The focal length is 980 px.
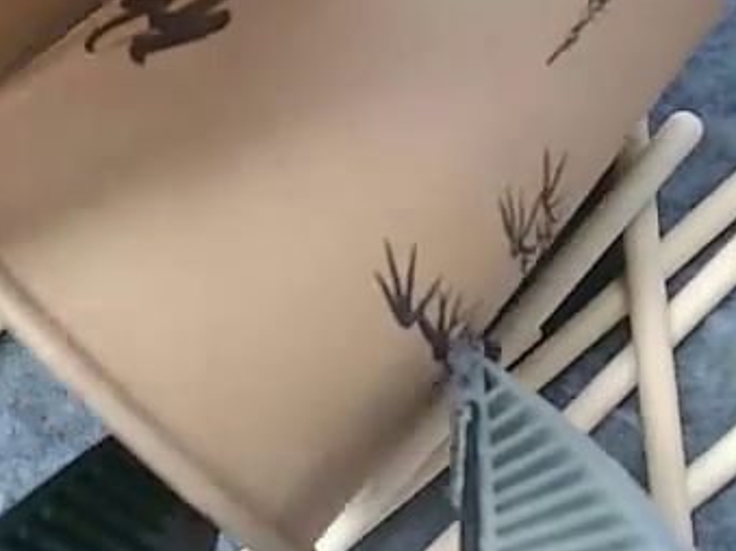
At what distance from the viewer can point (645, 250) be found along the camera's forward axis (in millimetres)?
160

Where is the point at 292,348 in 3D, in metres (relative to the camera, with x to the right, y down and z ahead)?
(-0.008, 0.008, 0.106)

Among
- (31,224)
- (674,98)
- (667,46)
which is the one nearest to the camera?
(31,224)

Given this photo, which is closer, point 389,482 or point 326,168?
point 326,168

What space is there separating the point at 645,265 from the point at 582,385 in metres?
0.02

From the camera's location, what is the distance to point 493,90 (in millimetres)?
112

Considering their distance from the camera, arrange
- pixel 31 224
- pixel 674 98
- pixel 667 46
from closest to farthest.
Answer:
pixel 31 224
pixel 667 46
pixel 674 98

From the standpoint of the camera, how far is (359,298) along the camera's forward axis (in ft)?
0.35

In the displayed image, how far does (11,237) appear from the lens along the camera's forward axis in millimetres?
98

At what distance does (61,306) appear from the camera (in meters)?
0.10

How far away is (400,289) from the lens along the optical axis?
108 mm

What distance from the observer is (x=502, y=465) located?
10.8 centimetres

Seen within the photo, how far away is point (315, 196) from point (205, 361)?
21mm

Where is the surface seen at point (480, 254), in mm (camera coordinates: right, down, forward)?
(13, -2, 114)

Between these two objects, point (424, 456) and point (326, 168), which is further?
point (424, 456)

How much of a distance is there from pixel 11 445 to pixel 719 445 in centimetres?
12.4

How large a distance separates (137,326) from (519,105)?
50mm

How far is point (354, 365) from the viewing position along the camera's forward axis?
108 millimetres

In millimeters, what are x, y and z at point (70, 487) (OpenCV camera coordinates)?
(-32, 23, 103)

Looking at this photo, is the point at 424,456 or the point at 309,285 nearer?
the point at 309,285

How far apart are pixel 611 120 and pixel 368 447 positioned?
0.05 metres

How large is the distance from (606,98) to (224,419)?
2.46 inches

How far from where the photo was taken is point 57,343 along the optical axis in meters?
0.10
